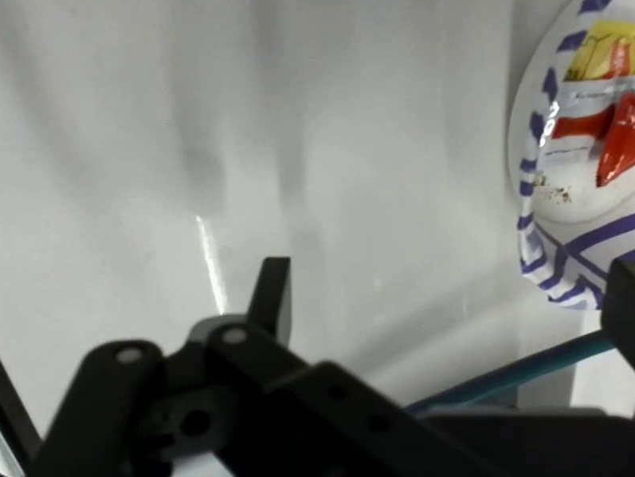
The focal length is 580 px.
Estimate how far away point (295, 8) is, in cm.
16.3
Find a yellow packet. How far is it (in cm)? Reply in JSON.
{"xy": [626, 49], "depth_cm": 21.6}
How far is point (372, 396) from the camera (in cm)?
9.0
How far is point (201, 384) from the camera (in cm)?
11.1
